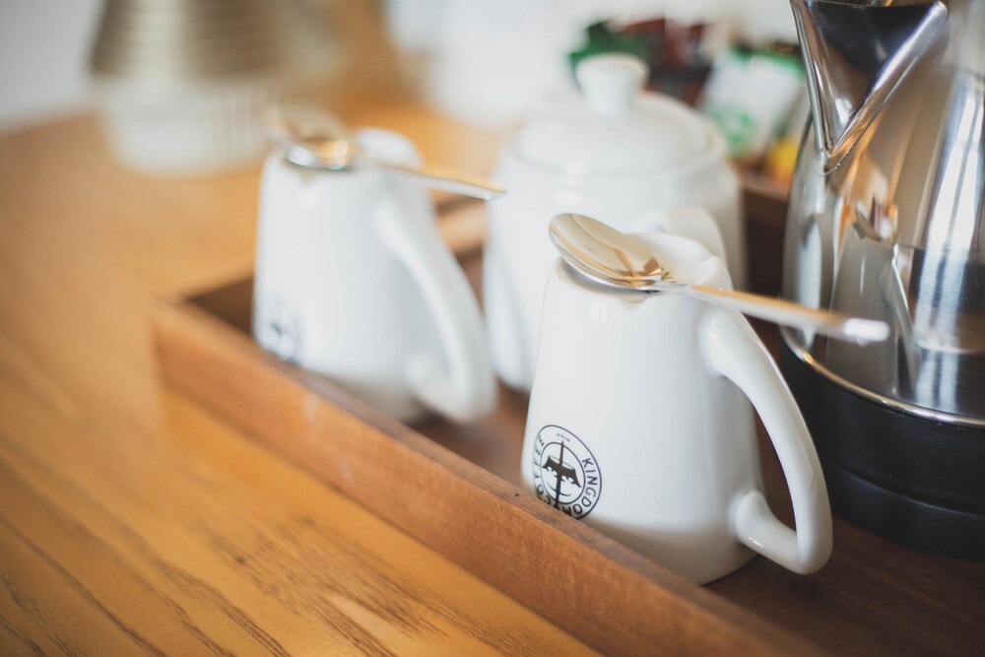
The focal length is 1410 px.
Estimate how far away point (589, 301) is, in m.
0.452
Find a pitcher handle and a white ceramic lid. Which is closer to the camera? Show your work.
Pitcher handle: at (788, 446), depth ≈ 44.4 cm
White ceramic lid: at (614, 125), depth ≈ 54.6 cm
Depths: 44.4 < 54.6
Closer to the camera: pitcher handle
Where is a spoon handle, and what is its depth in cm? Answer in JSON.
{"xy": [787, 312], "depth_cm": 42.0}
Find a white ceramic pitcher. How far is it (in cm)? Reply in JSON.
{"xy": [667, 424], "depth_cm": 45.5}
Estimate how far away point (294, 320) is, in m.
0.576
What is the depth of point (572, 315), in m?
0.457
